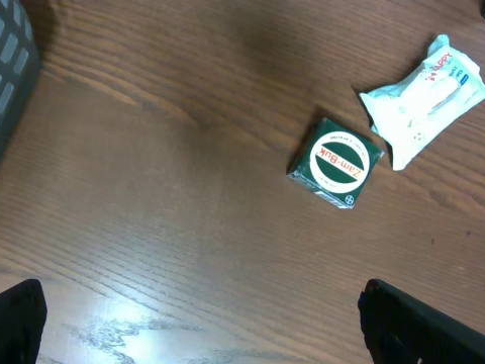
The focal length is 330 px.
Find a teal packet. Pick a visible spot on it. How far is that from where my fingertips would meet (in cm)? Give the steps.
Where the fingertips would meet: pixel (196, 299), depth ~ 9.5 cm
Teal packet: pixel (334, 165), depth ~ 29.6 cm
Ahead = object depth - fingertip depth = 29.6 - 9.5 = 20.1 cm
Right of the fingertips ~ 12.3 cm
Down from the fingertips ~ -5.0 cm
Straight-line distance = sqrt(ahead**2 + right**2 + down**2) = sqrt(20.1**2 + 12.3**2 + (-5.0)**2) = 24.1 cm
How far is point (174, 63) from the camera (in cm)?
32.3
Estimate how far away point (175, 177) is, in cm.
31.5
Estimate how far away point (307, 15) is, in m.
0.33
